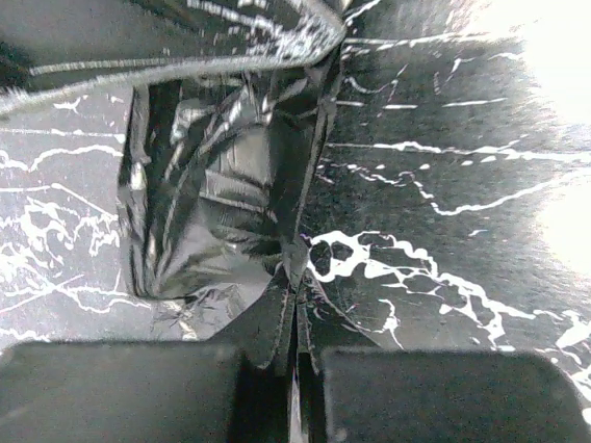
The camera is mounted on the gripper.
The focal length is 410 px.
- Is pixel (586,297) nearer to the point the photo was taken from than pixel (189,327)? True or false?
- true
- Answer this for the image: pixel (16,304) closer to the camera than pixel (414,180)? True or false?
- false
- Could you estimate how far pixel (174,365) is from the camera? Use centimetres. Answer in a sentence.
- Pixel (174,365) sits about 4.1 centimeters away.
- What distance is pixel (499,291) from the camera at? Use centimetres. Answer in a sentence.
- I'd say 16.0 centimeters.
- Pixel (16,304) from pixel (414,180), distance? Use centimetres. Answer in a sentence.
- It's about 30.7 centimeters.
